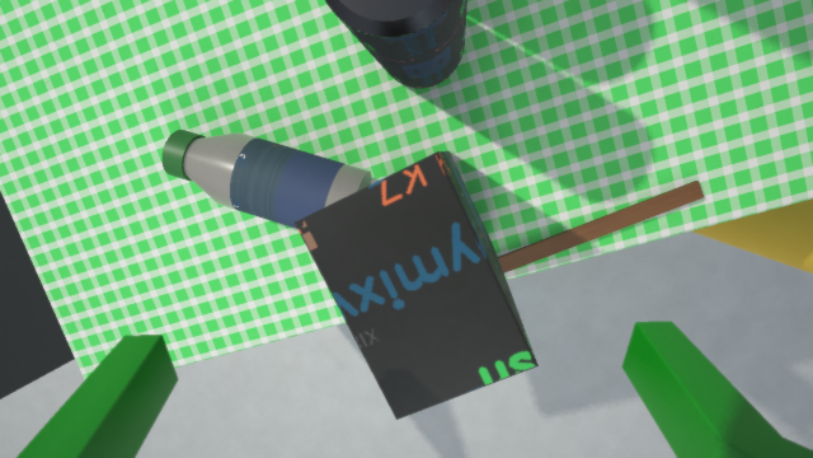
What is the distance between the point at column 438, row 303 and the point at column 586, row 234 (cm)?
about 18 centimeters
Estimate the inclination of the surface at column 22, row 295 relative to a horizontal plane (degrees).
about 90°
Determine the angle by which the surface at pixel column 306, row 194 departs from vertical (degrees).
about 82°
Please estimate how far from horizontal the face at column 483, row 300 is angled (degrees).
about 0°
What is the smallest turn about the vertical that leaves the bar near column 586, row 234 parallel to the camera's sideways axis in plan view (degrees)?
about 24°
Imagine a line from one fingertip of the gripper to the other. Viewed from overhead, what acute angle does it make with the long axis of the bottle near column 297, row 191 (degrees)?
about 17°
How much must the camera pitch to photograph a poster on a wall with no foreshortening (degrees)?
about 78°
